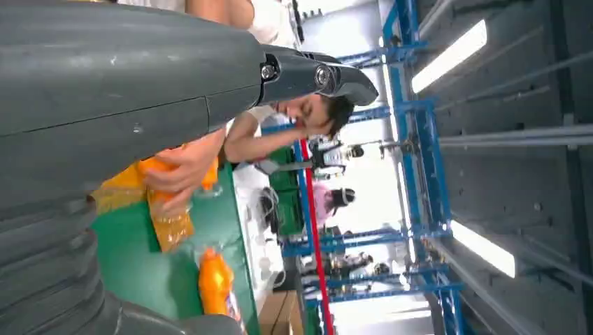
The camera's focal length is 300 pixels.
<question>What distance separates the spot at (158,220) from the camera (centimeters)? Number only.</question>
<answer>52.3</answer>
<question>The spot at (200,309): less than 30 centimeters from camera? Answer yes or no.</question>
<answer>no</answer>
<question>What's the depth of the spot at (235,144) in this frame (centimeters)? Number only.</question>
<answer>89.9</answer>
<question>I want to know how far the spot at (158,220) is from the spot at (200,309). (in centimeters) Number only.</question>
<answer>23.7</answer>
